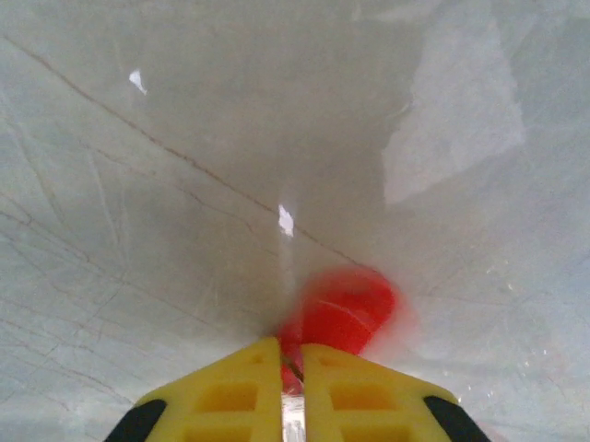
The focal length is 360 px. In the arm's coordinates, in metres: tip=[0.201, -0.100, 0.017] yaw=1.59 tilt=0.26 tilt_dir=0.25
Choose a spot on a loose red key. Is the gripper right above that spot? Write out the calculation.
Loose red key: pixel (350, 313)
Where the gripper would land: (291, 339)
Gap right in the picture: about 0.015 m
Gap up in the picture: about 0.012 m
Picture right, in the arm's axes = (cos(yaw), sin(yaw)) = (cos(1.59), sin(1.59)) = (-0.019, 1.000)
Picture up, in the arm's axes = (-sin(yaw), cos(yaw)) = (-1.000, -0.019)
Move = gap right * picture right + gap up * picture up = 0.015 * (-0.019, 1.000) + 0.012 * (-1.000, -0.019) = (-0.012, 0.015) m
Target = tip + move = (0.201, -0.100) + (-0.012, 0.015) = (0.189, -0.085) m
Length of the move = sqrt((-0.012)^2 + 0.015^2) = 0.019 m
Lined up (within 0.02 m)? 0.019 < 0.02, so yes
